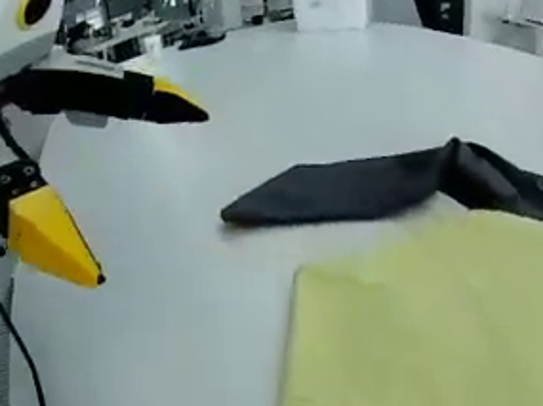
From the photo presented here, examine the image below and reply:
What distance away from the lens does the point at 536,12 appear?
187.5 cm

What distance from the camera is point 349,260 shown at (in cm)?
26.2

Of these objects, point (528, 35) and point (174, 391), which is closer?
point (174, 391)

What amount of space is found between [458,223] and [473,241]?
0.02 meters

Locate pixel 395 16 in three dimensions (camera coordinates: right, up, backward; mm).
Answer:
(856, 1506, -2798)

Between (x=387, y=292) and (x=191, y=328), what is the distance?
0.12 meters

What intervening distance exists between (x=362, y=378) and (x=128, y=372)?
13.7 centimetres

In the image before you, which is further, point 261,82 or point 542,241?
point 261,82

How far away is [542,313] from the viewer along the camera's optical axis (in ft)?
0.63

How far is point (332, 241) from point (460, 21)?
2581mm

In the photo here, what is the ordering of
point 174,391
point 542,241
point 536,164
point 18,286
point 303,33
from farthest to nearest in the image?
point 303,33, point 536,164, point 18,286, point 542,241, point 174,391

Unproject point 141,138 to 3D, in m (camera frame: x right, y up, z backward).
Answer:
(-0.190, 0.101, -0.564)

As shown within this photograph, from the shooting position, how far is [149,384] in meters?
0.20

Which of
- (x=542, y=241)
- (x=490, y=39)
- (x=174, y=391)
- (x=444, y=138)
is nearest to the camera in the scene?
(x=174, y=391)

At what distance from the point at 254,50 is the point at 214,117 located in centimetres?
57.2

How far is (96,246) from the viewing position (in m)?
0.34

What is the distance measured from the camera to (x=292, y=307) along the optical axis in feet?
0.77

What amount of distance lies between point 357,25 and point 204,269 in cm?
117.8

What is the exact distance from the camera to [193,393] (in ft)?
0.63

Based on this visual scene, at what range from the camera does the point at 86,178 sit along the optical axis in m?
0.48

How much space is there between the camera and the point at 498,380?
0.530 ft

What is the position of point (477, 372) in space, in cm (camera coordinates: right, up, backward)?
(10.3, -8.3, -16.8)

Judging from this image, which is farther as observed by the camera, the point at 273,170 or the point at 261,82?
the point at 261,82
